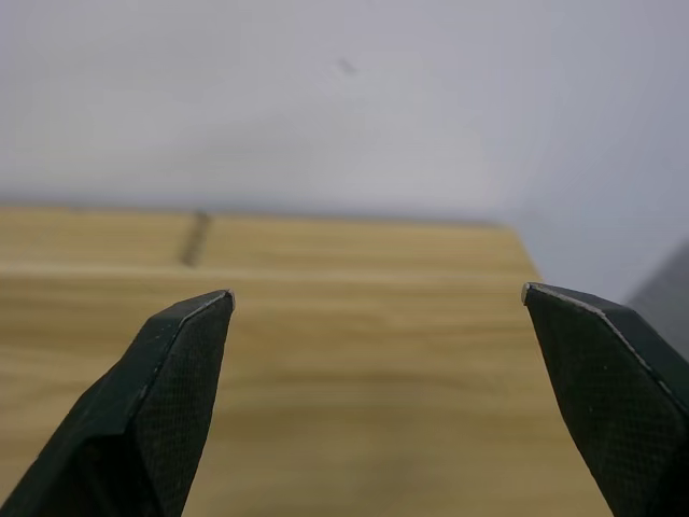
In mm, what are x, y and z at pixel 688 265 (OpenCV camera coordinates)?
(337, 4, 407)

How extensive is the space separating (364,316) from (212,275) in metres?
0.09

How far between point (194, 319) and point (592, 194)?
1.133ft

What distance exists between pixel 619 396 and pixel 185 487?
0.239 ft

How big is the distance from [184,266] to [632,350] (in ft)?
0.71

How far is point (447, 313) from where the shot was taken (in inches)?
9.86

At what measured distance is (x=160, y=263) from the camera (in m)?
0.23

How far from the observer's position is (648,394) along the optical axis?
6.2 centimetres

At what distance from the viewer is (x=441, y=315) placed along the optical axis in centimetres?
24.9

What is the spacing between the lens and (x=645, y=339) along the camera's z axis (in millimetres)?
68

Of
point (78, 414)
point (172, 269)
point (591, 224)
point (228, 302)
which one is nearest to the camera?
point (78, 414)

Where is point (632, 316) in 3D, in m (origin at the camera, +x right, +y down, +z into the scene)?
(0.051, 0.010, 0.074)

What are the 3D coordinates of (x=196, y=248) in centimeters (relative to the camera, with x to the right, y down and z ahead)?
(-8.8, -0.7, 25.0)

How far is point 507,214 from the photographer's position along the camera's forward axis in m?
0.34

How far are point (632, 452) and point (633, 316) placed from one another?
0.91 inches

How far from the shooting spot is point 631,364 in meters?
0.07

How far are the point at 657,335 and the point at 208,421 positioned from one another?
0.08m

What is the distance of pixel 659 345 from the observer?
67 mm

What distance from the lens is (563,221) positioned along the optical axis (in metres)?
0.35

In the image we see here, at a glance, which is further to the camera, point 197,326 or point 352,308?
point 352,308

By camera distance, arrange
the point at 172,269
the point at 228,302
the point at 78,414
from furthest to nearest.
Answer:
the point at 172,269
the point at 228,302
the point at 78,414

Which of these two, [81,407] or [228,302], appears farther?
[228,302]

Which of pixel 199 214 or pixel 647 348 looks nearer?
pixel 647 348
